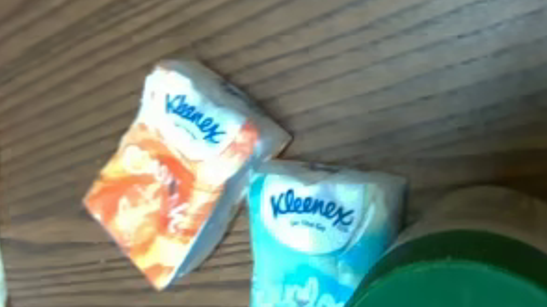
How far away does the spot at pixel (73,84) sit from the point where this was shot (centimeters)? A rough figure will do. Leave out the unit. Answer: 27
What distance separates the spot at pixel (142,224) from the camera (centimeters)? A rough figure will do. Leave out the unit. Answer: 23
Which is nearer to us in this shot, the spot at pixel (67,133) or the spot at pixel (384,112)? Answer: spot at pixel (384,112)
Is the camera more than 20 centimeters away from the spot at pixel (13,229)? (yes/no) Answer: Yes.
What's the distance to the spot at pixel (196,118) from the camera position (centimeters)? A rough figure will do. Leave out the unit. Answer: 21
Can you tell how far the spot at pixel (332,283) is from the camera (centimeters)? A rough figure will do. Leave out the unit. Answer: 20
